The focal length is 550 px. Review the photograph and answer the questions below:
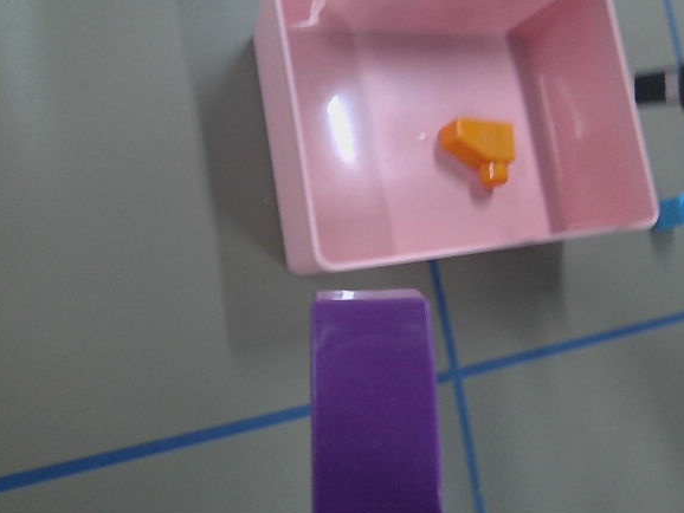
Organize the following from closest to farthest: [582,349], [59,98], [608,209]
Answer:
[59,98]
[608,209]
[582,349]

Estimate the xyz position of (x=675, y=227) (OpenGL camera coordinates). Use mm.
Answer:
(383, 33, -637)

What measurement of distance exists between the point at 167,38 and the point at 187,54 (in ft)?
0.068

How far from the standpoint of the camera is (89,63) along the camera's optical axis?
436mm

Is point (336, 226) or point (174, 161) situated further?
point (336, 226)

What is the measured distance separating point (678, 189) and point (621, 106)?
0.210m

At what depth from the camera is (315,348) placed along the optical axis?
5.42 inches

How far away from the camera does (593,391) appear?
55.9cm

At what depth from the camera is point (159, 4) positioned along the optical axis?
0.462 meters

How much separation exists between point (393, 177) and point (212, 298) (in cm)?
20.0

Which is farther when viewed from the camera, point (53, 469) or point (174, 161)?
point (174, 161)

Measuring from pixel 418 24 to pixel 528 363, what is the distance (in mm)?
345

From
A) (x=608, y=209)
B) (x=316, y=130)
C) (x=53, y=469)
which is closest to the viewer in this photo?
(x=53, y=469)

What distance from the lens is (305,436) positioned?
44.7 cm

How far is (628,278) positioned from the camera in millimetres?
600

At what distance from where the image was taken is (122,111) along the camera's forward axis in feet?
1.437

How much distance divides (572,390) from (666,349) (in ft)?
0.462

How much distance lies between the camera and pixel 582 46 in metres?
0.535

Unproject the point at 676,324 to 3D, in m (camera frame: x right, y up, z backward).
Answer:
(0.371, -0.076, -0.614)

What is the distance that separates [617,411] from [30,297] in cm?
54.9

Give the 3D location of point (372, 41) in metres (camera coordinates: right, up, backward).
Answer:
(0.029, 0.206, -0.528)

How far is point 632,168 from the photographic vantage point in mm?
501

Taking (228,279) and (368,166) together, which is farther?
(368,166)
